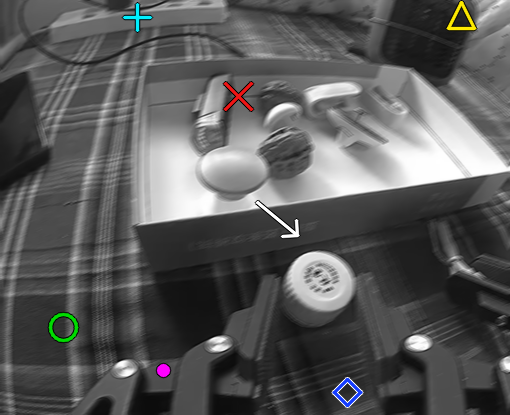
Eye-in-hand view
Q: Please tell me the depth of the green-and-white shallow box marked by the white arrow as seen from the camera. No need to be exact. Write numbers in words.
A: One hundred fifty millimetres.
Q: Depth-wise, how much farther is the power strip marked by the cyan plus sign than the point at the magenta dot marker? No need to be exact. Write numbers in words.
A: Two hundred seventy-one millimetres.
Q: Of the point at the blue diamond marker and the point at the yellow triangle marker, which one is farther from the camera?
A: The point at the yellow triangle marker.
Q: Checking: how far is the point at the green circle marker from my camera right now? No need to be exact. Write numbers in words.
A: One hundred twenty-one millimetres.
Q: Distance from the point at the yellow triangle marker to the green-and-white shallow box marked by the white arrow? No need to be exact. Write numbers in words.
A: Three hundred seventeen millimetres.
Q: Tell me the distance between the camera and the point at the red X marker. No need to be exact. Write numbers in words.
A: Two hundred forty-two millimetres.
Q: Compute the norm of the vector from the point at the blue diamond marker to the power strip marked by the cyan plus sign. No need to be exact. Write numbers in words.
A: Four hundred forty-eight millimetres.
